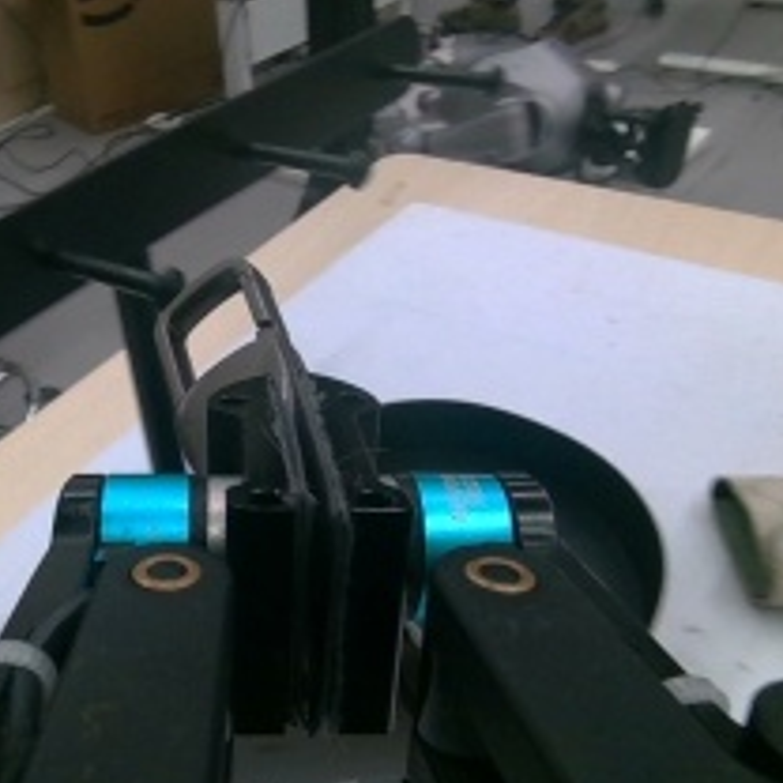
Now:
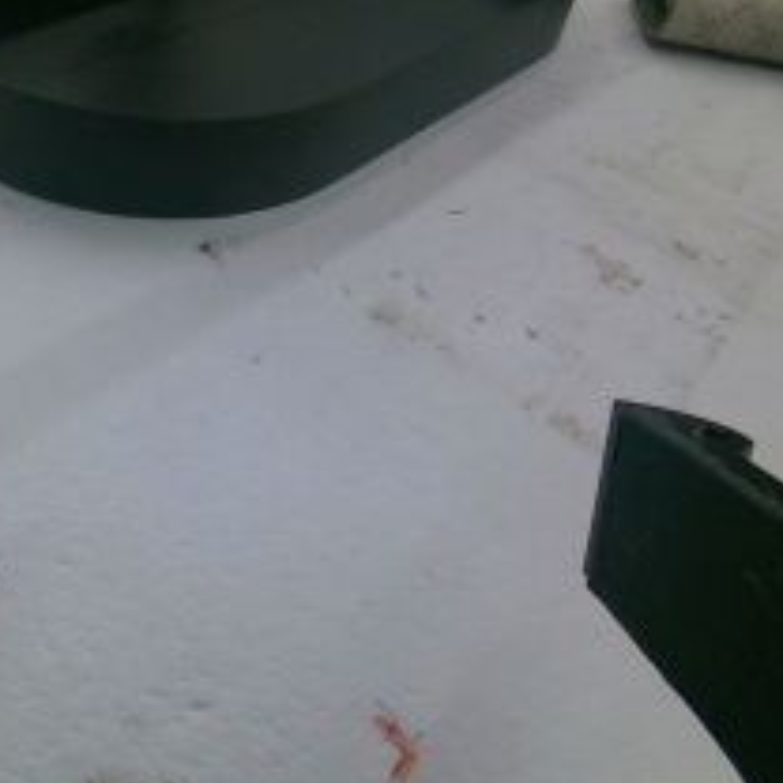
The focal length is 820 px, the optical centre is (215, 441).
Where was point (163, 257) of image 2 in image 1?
out of view
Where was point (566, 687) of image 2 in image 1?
out of view
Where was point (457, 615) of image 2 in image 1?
out of view
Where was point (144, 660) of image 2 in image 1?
out of view
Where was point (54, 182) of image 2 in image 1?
out of view
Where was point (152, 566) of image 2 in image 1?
out of view
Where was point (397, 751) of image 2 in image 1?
out of view
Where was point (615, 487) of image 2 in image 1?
on the gripper
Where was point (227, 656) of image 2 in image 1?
out of view
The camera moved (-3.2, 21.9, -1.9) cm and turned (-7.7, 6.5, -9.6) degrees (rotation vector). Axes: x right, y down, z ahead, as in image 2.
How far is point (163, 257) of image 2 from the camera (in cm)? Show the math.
Same point in image 1: out of view, so can't triangulate
Estimated depth ≈ 22.4 cm
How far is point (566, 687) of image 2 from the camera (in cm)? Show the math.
Same point in image 1: out of view, so can't triangulate
Estimated depth ≈ 15.0 cm
